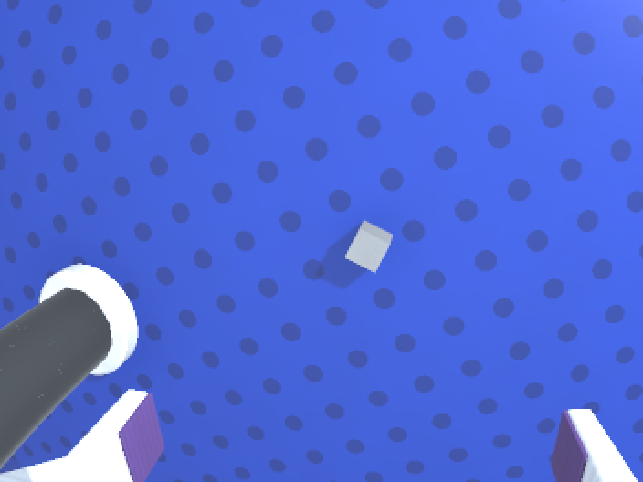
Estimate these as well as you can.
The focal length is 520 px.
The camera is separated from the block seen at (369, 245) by 31.6 cm.
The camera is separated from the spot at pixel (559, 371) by 33.7 cm.
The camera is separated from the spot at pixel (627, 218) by 29.8 cm.
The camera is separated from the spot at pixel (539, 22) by 27.6 cm.
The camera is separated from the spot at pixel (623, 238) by 30.2 cm.
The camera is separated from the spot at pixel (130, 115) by 34.7 cm.
